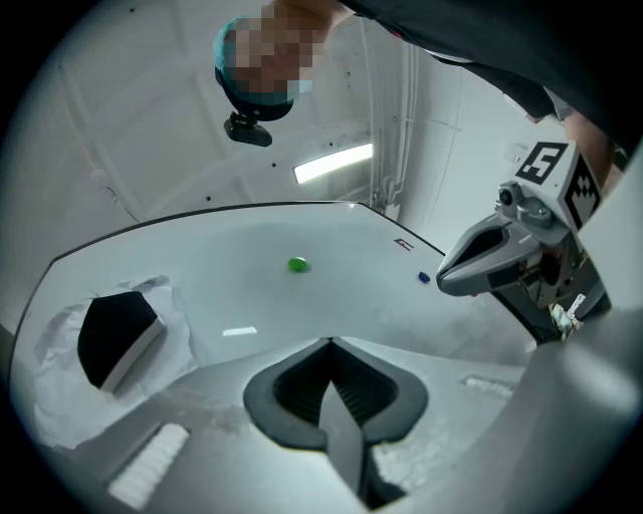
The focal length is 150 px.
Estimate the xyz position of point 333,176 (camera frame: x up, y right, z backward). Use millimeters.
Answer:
(1504, 173, -2565)

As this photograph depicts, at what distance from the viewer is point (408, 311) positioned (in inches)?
8.62

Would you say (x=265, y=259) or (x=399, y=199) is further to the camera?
(x=399, y=199)

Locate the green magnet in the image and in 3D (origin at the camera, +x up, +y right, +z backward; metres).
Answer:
(296, 264), at (-0.010, -0.043, -0.243)

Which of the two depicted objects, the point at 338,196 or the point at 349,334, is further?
the point at 338,196

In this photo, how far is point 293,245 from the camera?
0.980ft

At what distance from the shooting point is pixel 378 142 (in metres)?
2.24

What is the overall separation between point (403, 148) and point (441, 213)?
145.2 cm

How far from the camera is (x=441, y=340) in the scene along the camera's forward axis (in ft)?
0.59

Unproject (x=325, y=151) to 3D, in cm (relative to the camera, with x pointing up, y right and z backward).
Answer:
(184.6, 2.5, -228.4)

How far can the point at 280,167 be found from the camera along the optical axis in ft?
6.84

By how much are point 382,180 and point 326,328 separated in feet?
10.64

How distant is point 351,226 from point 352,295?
261 mm

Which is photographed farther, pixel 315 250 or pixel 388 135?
pixel 388 135

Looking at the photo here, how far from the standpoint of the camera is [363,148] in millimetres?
1725

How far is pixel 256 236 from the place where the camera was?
29.6 centimetres

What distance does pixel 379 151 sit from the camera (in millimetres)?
2372

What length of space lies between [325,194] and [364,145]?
3.823ft
